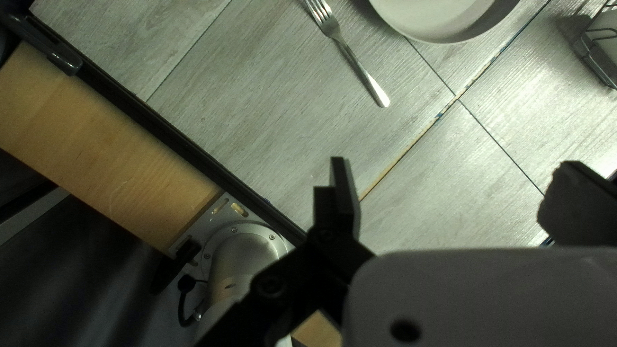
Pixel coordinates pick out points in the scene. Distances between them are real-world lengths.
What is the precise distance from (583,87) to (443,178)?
25.0 centimetres

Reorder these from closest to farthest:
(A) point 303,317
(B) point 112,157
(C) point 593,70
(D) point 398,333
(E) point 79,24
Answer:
(D) point 398,333 → (A) point 303,317 → (E) point 79,24 → (B) point 112,157 → (C) point 593,70

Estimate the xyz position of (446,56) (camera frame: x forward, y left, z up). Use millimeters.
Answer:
(478, -194, 162)

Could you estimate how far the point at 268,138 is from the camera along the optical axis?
0.47 meters

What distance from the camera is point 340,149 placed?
494 millimetres

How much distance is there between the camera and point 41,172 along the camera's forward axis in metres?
0.45

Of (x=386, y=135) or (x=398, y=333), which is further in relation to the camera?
(x=386, y=135)

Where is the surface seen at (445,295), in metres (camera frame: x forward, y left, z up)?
(0.071, -0.028, -0.025)

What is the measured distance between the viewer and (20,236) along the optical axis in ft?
1.94

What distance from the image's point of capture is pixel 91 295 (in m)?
0.64

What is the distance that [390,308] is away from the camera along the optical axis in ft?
0.23

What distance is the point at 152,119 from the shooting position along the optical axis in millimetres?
432

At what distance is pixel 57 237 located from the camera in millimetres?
661

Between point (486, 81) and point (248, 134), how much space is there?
347 millimetres

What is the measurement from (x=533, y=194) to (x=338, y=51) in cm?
39.5

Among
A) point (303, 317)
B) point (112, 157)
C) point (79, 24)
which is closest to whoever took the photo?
point (303, 317)

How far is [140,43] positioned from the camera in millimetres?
419

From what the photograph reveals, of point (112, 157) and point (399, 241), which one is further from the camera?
point (399, 241)

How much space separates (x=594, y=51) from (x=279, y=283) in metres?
0.61

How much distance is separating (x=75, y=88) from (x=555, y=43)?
65.0 centimetres

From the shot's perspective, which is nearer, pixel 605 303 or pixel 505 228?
pixel 605 303

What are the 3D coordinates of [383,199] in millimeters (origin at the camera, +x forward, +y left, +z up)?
(526, -117, -40)

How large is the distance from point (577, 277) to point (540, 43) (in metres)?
0.54
